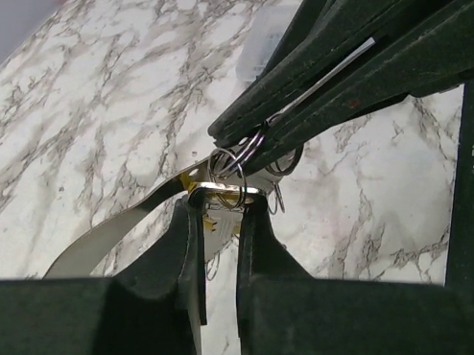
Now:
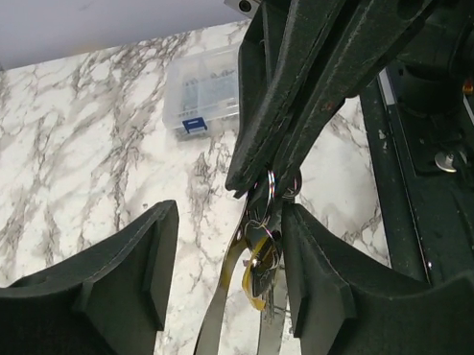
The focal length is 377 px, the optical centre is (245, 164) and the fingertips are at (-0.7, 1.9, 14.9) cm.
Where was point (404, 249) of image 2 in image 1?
[462, 290]
